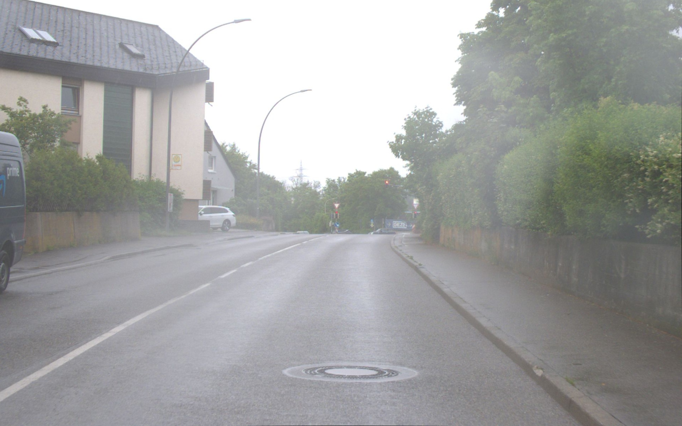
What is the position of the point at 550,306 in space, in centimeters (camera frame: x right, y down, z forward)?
(280, 128, 1606)

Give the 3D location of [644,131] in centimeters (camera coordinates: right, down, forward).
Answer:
(347, -87, 1384)

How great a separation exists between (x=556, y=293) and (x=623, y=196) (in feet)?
11.6

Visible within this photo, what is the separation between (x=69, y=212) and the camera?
34.5 metres

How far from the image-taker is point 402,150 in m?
45.0

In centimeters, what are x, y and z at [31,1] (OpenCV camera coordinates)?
(-1546, -1034, 6114)

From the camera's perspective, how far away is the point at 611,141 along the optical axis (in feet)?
49.1

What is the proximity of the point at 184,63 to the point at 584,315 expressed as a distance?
5075 cm

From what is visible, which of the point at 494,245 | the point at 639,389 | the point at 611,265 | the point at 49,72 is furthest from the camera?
the point at 49,72

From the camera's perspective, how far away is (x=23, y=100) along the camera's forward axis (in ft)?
178

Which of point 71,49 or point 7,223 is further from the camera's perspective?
point 71,49

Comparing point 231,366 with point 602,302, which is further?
point 602,302

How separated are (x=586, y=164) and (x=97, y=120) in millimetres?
44415

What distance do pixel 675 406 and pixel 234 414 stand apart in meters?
3.02

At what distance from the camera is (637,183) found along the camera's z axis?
14.0 metres

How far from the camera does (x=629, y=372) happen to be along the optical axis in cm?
986

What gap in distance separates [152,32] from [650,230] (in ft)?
178

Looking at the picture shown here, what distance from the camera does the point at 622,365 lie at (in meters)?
10.2

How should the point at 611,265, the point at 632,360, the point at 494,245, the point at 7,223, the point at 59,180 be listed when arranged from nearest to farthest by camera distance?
the point at 632,360 < the point at 611,265 < the point at 7,223 < the point at 494,245 < the point at 59,180

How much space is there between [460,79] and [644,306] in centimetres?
3015

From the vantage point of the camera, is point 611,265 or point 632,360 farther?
point 611,265

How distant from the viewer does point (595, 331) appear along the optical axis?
12900 mm

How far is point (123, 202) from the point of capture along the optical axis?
135 ft
